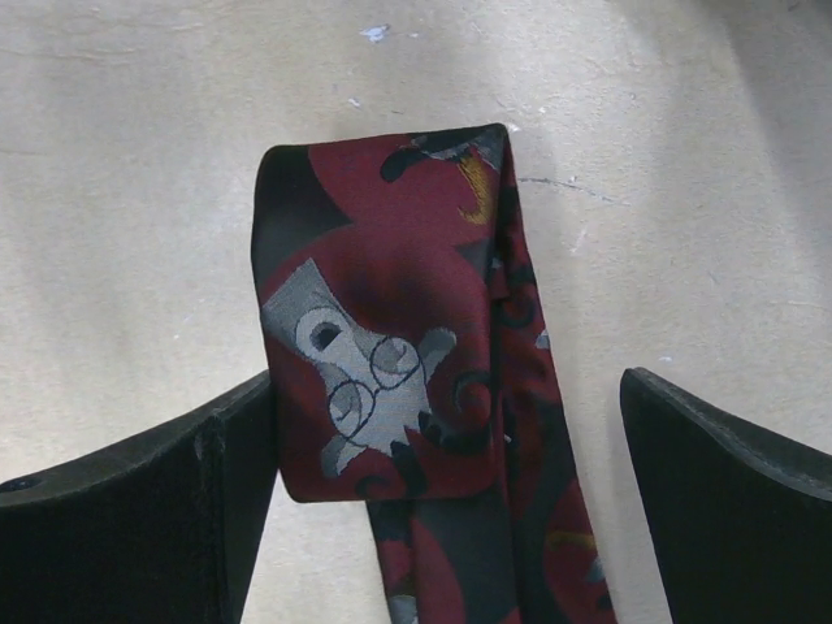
The distance from the fingertips to the dark maroon patterned fabric necktie at 424,429 is 0.02 m.
